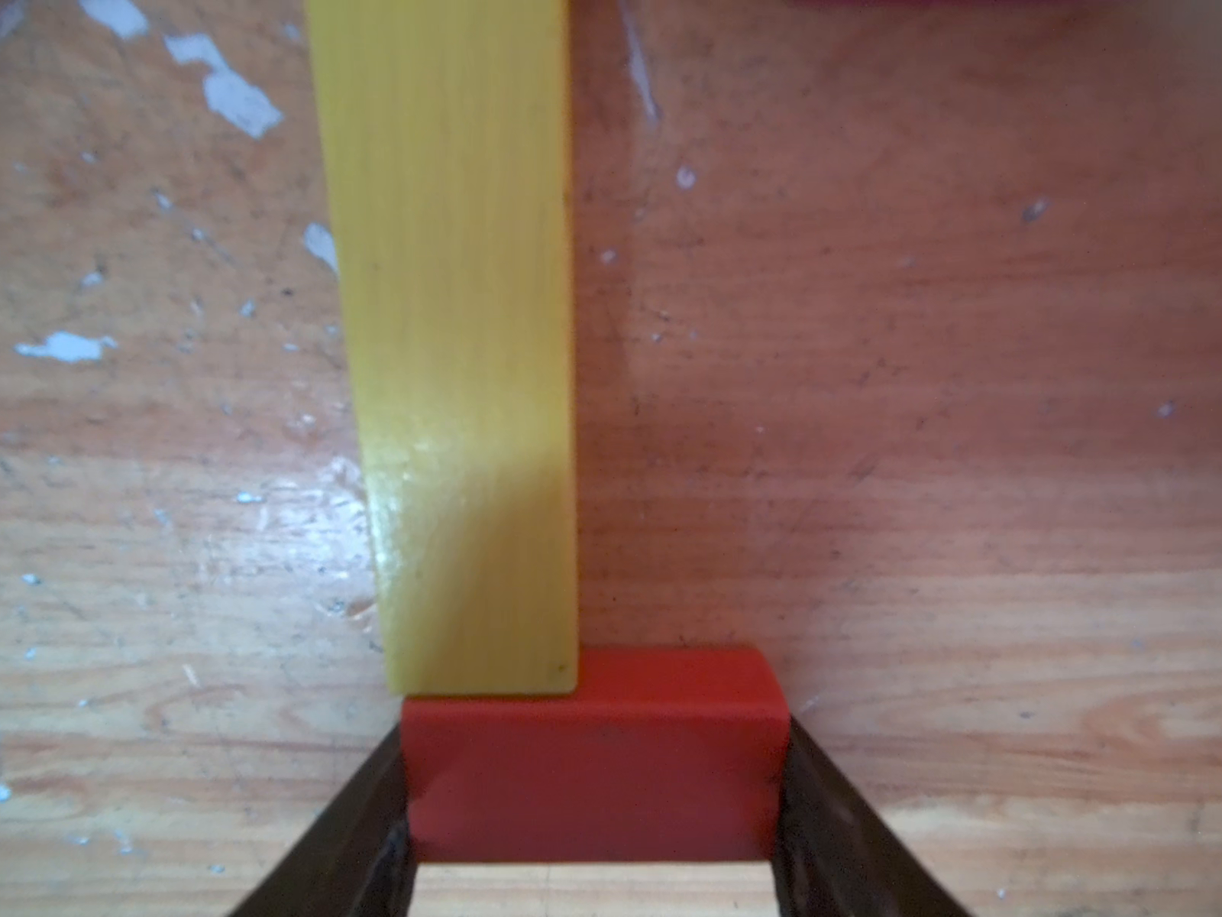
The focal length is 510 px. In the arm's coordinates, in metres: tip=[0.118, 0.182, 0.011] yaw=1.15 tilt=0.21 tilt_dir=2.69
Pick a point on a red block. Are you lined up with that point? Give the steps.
Red block: pixel (638, 769)
Where the gripper would land: (599, 741)
Error right in the picture ≈ 0.006 m
Error up in the picture ≈ 0.007 m, after correcting for the viewing angle (in raw pixels, the point is below the landing spot)
Picture right, in the arm's axes = (cos(yaw), sin(yaw)) = (cos(1.15), sin(1.15)) = (0.408, 0.913)
Picture up, in the arm's axes = (-sin(yaw), cos(yaw)) = (-0.913, 0.408)
Move = error right × picture right + error up × picture up = 0.006 × (0.408, 0.913) + 0.007 × (-0.913, 0.408) = (-0.004, 0.008) m
Target = tip + move = (0.118, 0.182) + (-0.004, 0.008) = (0.114, 0.190) m
Length of the move = √((-0.004)² + 0.008²) = 0.009 m
Lined up (within 0.02 m)? 0.009 < 0.02, so yes
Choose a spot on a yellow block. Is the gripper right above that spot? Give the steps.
Yellow block: pixel (439, 78)
Where the gripper would land: (599, 741)
Error right in the picture ≈ -0.019 m
Error up in the picture ≈ 0.096 m
Picture right, in the arm's axes = (cos(yaw), sin(yaw)) = (cos(1.15), sin(1.15)) = (0.408, 0.913)
Picture up, in the arm's axes = (-sin(yaw), cos(yaw)) = (-0.913, 0.408)
Move = error right × picture right + error up × picture up = -0.019 × (0.408, 0.913) + 0.096 × (-0.913, 0.408) = (-0.095, 0.022) m
Target = tip + move = (0.118, 0.182) + (-0.095, 0.022) = (0.023, 0.204) m
Length of the move = √((-0.095)² + 0.022²) = 0.098 m
Lined up (within 0.02 m)? 0.098 ≥ 0.02, so no
